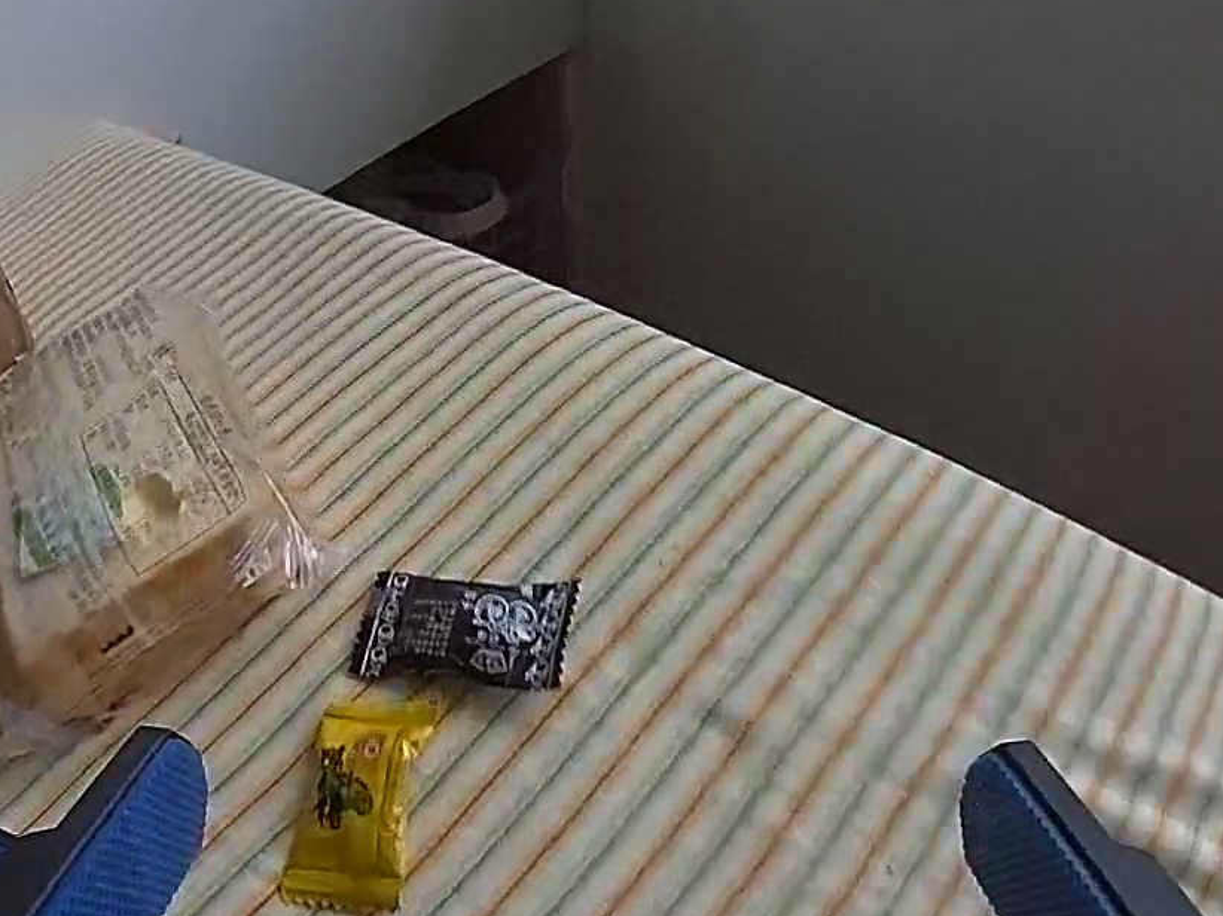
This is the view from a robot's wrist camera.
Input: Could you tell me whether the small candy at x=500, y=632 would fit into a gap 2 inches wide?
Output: yes
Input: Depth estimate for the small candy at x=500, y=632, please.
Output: Its depth is about 19.9 centimetres.
